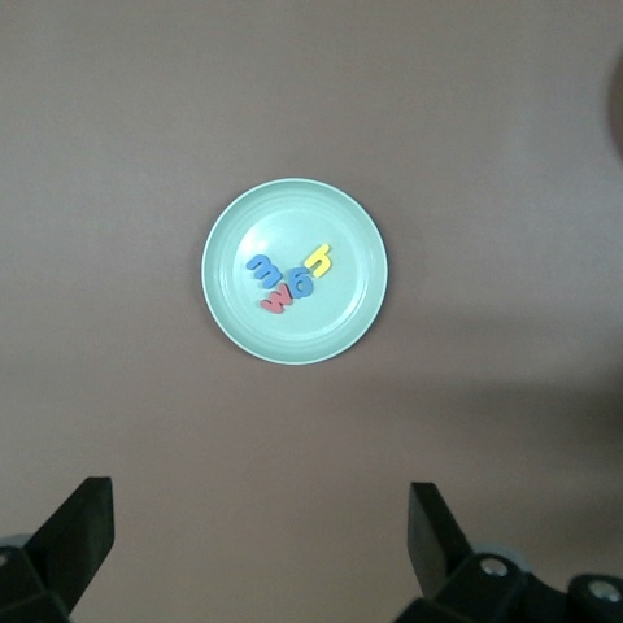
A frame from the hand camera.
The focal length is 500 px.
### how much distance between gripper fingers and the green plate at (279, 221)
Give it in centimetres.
42.4 cm

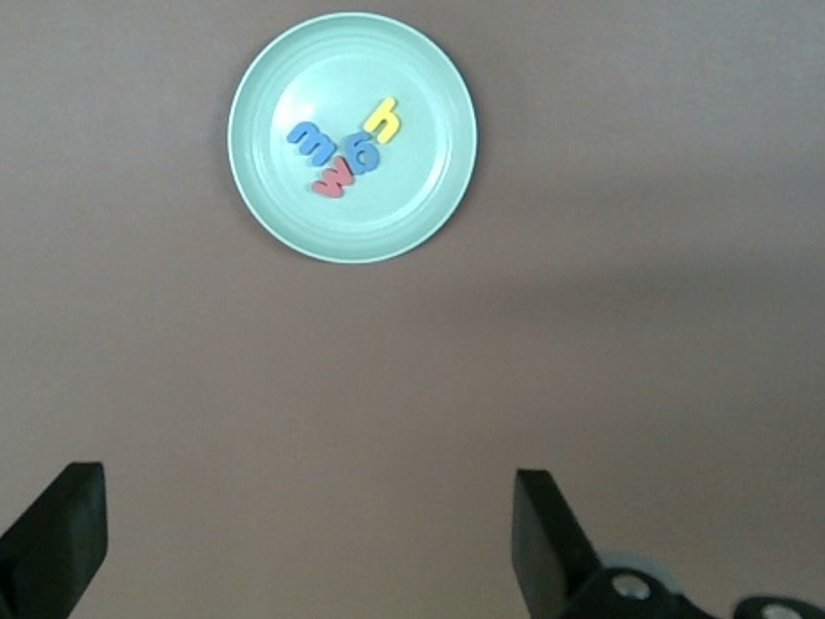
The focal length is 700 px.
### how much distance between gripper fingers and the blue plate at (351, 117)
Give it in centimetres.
44.1 cm

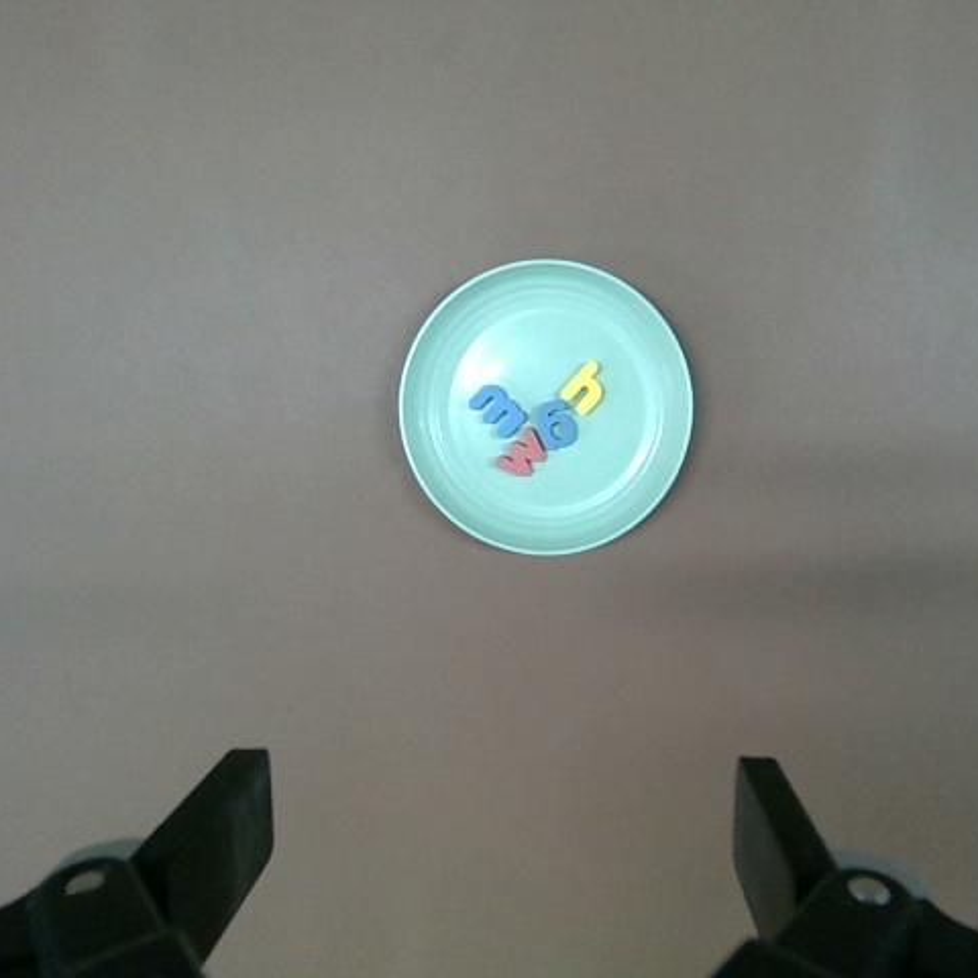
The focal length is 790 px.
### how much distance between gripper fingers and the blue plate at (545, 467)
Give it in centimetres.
40.6 cm

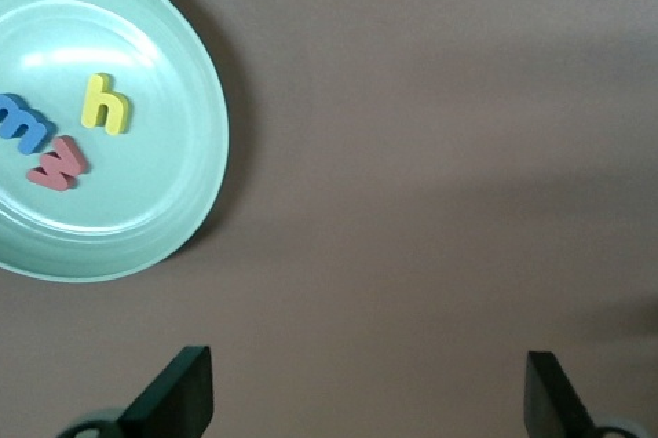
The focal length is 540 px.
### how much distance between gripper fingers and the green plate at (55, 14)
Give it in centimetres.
28.8 cm

